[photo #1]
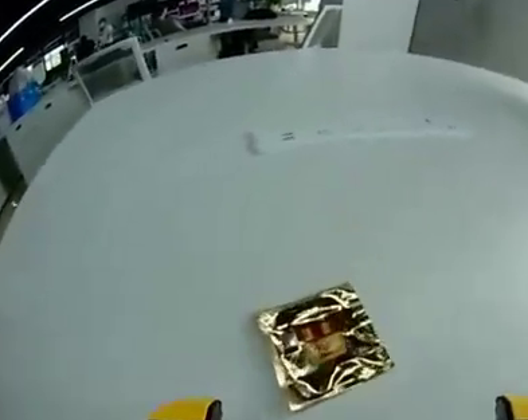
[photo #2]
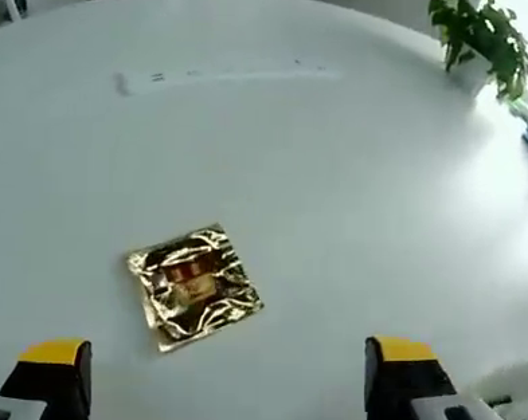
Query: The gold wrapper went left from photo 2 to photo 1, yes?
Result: no
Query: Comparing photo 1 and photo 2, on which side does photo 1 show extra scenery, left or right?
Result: left
